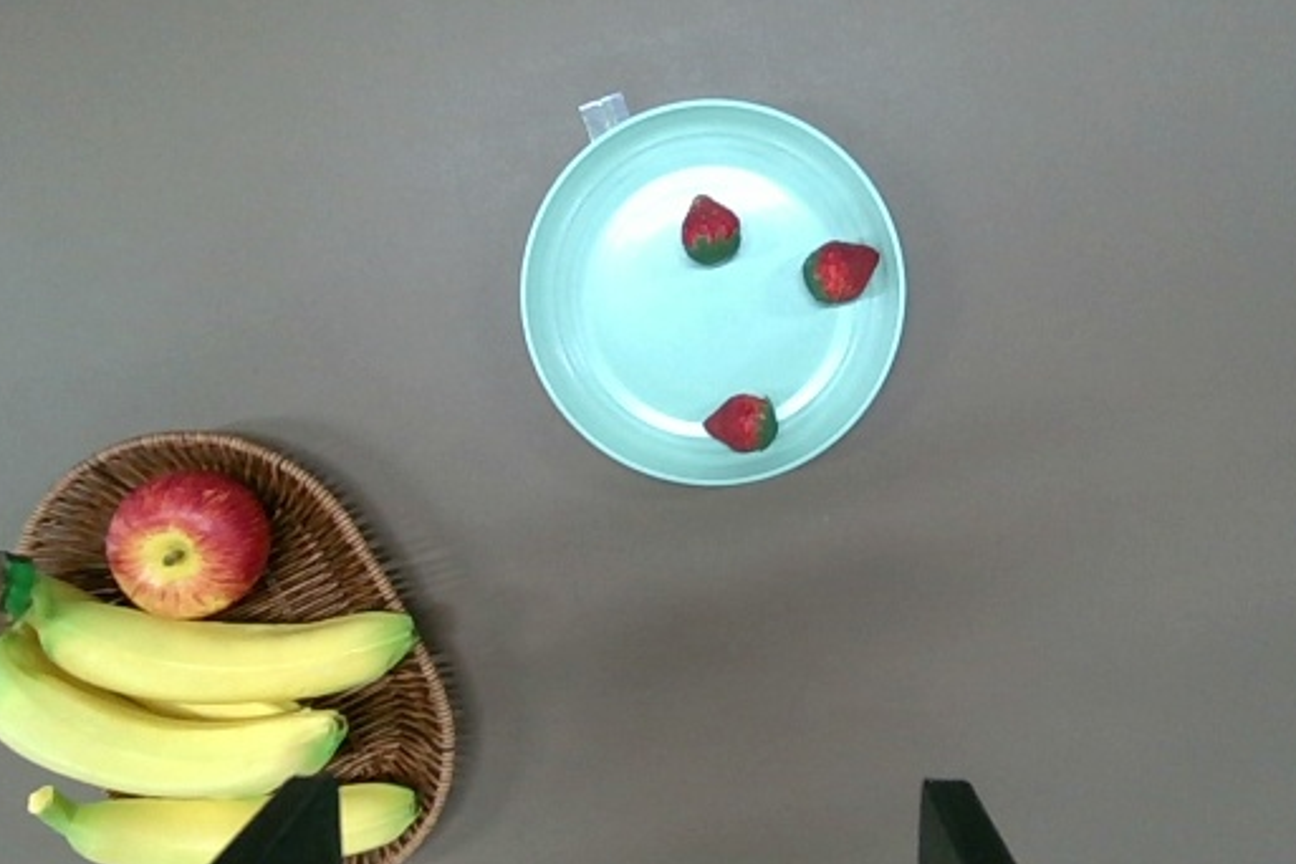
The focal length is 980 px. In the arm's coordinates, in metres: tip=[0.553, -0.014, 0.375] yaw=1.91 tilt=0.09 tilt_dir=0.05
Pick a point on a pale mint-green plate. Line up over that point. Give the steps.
Pale mint-green plate: pixel (645, 337)
Where the gripper would land: (694, 423)
Error right in the image ≈ -0.025 m
Error up in the image ≈ 0.047 m
Image right, in the arm's axes = (cos(yaw), sin(yaw)) = (cos(1.91), sin(1.91)) = (-0.333, 0.943)
Image up, in the arm's axes = (-sin(yaw), cos(yaw)) = (-0.943, -0.333)
Move = error right × image right + error up × image up = -0.025 × (-0.333, 0.943) + 0.047 × (-0.943, -0.333) = (-0.036, -0.039) m
Goal = tip + move = (0.553, -0.014) + (-0.036, -0.039) = (0.517, -0.053) m
Length of the move = √((-0.036)² + (-0.039)²) = 0.053 m
Lined up before the move (within 0.02 m)? 0.053 ≥ 0.02, so no
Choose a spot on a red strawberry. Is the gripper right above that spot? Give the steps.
Red strawberry: pixel (746, 420)
Where the gripper would land: (694, 423)
Error right in the image ≈ 0.028 m
Error up in the image ≈ 0.005 m
Image right, in the arm's axes = (cos(yaw), sin(yaw)) = (cos(1.91), sin(1.91)) = (-0.333, 0.943)
Image up, in the arm's axes = (-sin(yaw), cos(yaw)) = (-0.943, -0.333)
Move = error right × image right + error up × image up = 0.028 × (-0.333, 0.943) + 0.005 × (-0.943, -0.333) = (-0.014, 0.025) m
Goal = tip + move = (0.553, -0.014) + (-0.014, 0.025) = (0.539, 0.011) m
Length of the move = √((-0.014)² + 0.025²) = 0.029 m
Lined up (within 0.02 m)? 0.029 ≥ 0.02, so no
